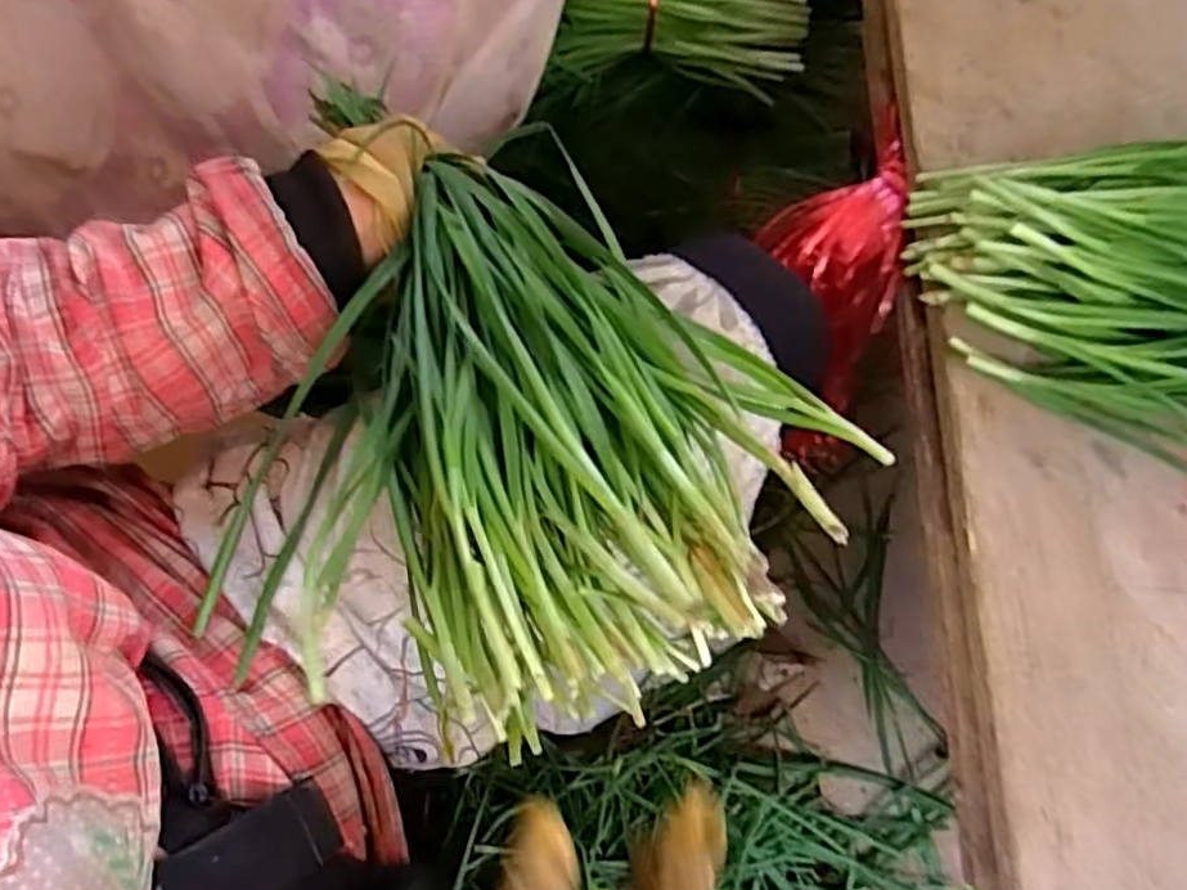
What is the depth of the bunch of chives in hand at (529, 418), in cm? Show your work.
Opposite edges: (598, 208), (311, 687)
True size ~ 22.2 cm
Size in pixels = sqrt((598 - 311)**2 + (687 - 208)**2) = 558 px
Focal length ~ 770 px
Depth = focal length * true size / size in pixels = 770 * 22.2 / 558 = 30.6 cm
